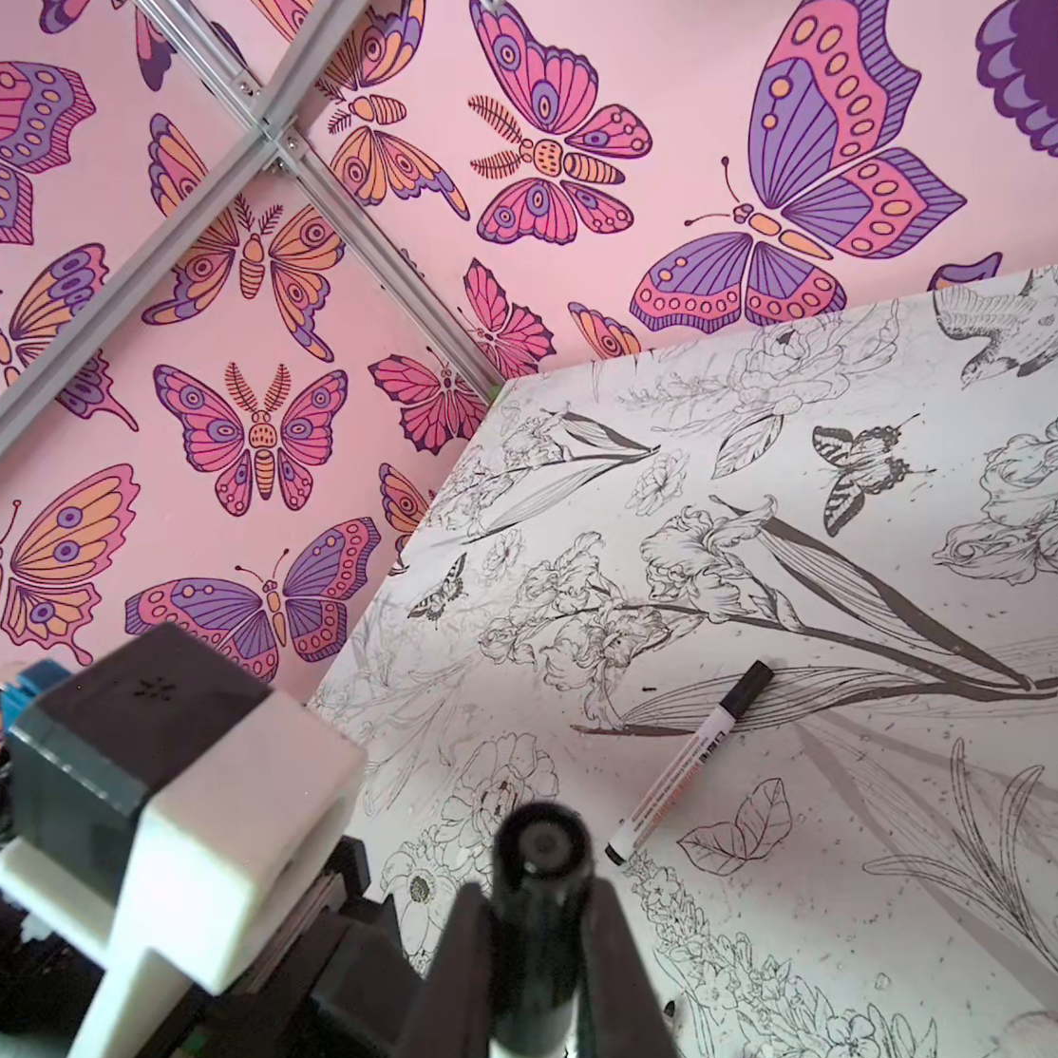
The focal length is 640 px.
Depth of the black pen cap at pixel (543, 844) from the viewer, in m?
~0.078 m
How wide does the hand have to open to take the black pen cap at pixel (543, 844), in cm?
~1.1 cm
